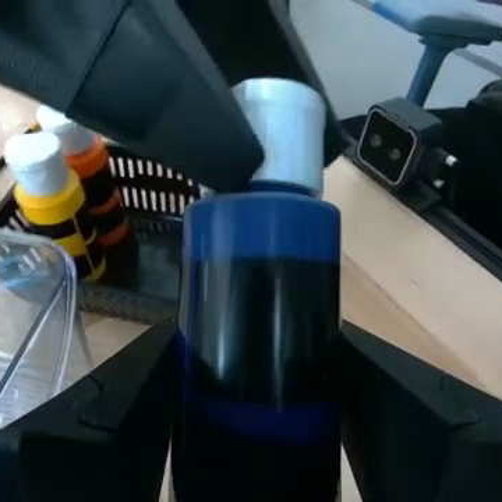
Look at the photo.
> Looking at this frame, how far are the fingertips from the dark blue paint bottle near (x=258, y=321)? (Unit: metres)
0.029 metres.
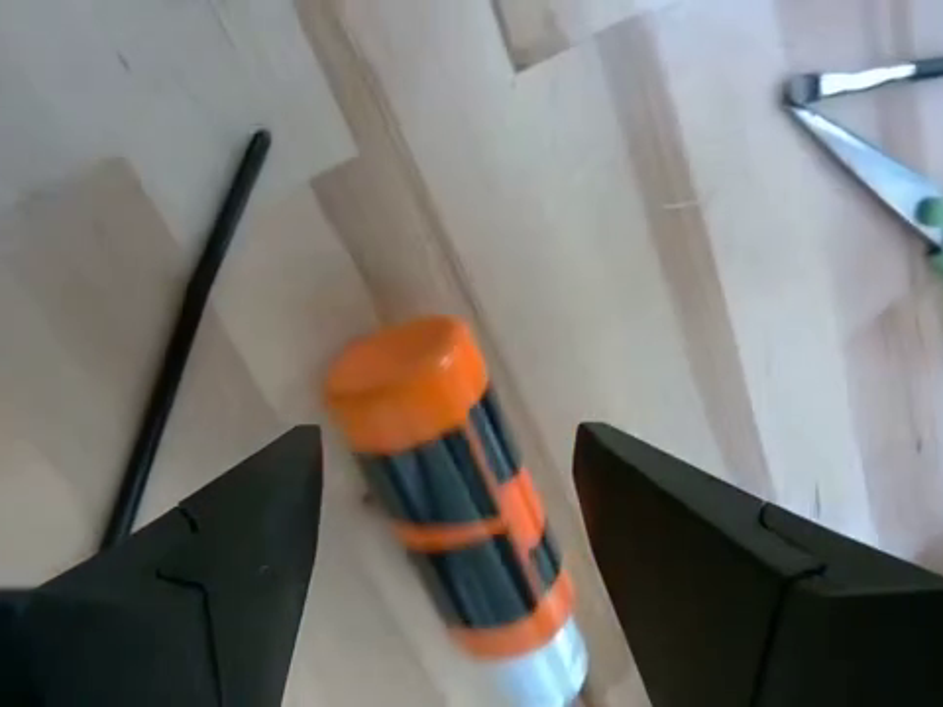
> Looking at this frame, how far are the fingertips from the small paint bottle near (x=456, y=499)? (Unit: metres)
0.029 metres.
